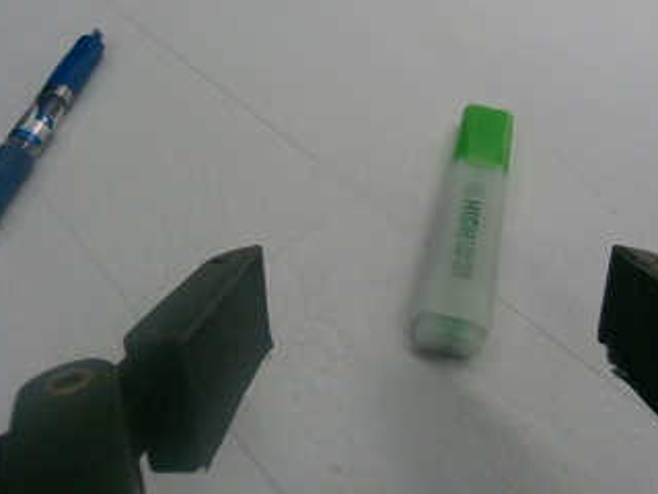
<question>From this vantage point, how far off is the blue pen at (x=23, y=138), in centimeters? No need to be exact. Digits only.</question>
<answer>18</answer>
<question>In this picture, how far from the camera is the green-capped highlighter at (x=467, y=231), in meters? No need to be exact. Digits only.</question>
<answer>0.16</answer>
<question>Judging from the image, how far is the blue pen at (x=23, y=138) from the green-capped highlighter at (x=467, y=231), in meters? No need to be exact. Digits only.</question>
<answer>0.18</answer>
